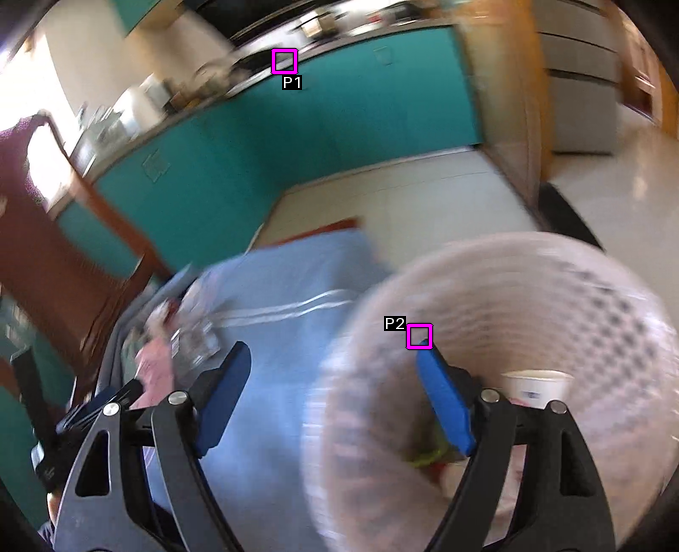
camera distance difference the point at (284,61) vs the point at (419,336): 0.789 m
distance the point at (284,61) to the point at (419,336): 1.442 m
